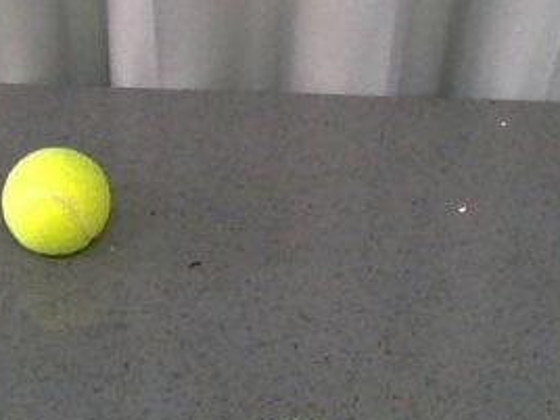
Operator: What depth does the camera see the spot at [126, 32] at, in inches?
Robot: 27.2
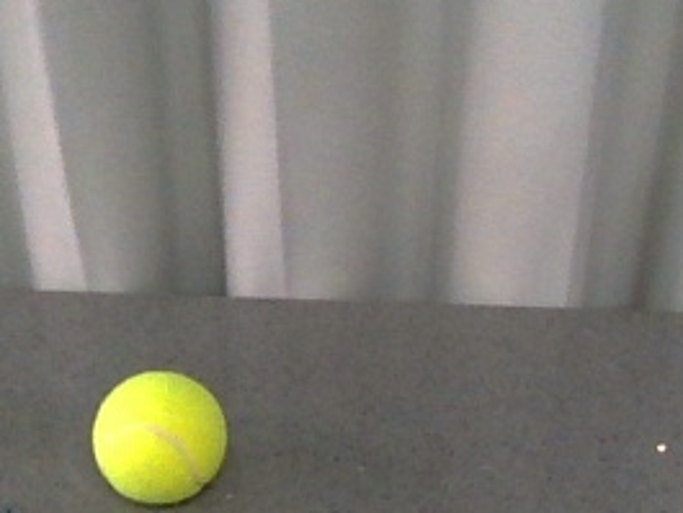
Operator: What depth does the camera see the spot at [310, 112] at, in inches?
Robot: 26.3
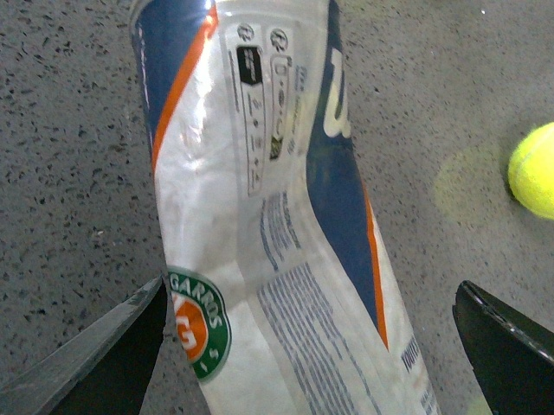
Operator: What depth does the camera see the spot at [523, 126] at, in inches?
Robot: 10.4
